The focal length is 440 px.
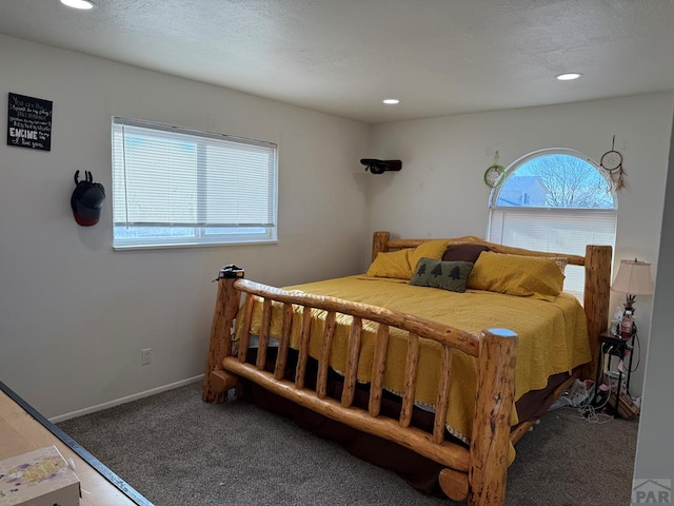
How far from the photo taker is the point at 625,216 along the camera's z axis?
329 centimetres

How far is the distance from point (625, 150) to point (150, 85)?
3.44 meters

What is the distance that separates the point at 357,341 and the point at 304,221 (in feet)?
6.57

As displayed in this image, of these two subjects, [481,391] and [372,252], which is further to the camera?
[372,252]

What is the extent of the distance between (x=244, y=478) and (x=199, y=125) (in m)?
2.39

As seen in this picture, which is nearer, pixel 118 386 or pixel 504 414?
pixel 504 414

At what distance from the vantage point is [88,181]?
2723mm

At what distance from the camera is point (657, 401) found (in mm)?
751

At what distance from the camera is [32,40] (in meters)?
2.45

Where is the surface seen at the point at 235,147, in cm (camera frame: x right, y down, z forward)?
(-82, -85, 354)

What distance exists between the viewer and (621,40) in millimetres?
2189

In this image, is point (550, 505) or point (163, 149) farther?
point (163, 149)

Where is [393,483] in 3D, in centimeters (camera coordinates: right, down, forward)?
(28, 115, 220)

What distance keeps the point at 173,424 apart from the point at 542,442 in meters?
2.26

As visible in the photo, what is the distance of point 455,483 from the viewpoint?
1.90m

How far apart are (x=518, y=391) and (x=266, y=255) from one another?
92.1 inches

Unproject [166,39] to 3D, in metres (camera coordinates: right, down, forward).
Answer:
(-0.92, -1.16, 2.39)

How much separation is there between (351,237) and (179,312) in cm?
201

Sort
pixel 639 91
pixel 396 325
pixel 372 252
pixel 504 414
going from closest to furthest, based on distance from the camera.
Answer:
pixel 504 414
pixel 396 325
pixel 639 91
pixel 372 252

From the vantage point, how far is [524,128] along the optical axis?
374cm

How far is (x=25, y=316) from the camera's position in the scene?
257 centimetres

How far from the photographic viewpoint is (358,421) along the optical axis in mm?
2252

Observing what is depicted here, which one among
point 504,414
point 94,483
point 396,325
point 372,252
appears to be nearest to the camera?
point 94,483
